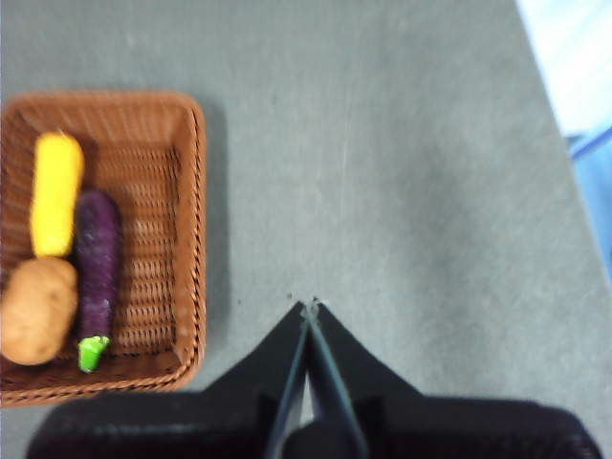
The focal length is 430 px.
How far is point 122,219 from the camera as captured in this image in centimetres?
44.6

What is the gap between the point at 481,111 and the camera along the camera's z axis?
568 millimetres

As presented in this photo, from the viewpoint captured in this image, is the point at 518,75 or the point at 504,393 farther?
the point at 518,75

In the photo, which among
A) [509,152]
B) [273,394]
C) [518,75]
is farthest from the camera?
[518,75]

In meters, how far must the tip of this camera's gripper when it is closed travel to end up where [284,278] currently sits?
0.335

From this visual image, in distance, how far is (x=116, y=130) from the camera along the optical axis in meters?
0.454

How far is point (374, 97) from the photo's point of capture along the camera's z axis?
551mm

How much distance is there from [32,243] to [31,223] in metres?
0.020

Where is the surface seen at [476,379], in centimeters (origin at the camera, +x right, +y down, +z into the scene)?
(17.5, 16.3, 46.6)

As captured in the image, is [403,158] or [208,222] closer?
[208,222]

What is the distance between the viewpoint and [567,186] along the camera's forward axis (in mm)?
554

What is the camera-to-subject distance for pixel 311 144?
518 mm

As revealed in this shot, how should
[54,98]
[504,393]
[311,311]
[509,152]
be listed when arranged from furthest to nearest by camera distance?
[509,152] → [504,393] → [54,98] → [311,311]

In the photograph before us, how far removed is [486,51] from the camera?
1.972 feet

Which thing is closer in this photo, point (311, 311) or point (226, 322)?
point (311, 311)

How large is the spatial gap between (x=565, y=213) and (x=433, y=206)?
0.570 feet

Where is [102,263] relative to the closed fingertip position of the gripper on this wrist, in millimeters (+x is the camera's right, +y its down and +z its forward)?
(-191, 6, 259)

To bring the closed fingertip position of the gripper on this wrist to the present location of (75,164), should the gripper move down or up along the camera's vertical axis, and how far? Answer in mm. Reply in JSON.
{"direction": "up", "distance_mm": 87}

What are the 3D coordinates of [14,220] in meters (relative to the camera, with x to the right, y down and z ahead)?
(-0.274, -0.007, 0.397)

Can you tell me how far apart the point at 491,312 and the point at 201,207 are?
339mm

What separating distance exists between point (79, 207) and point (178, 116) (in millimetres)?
132

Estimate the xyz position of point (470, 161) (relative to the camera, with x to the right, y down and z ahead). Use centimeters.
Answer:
(19.8, -8.4, 54.3)

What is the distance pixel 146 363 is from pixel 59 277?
0.107 m

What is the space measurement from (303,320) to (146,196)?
39.1 cm

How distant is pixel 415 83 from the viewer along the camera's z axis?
0.566 meters

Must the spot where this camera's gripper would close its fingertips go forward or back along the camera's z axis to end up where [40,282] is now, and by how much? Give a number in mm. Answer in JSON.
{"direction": "forward", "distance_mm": 227}

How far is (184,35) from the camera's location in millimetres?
537
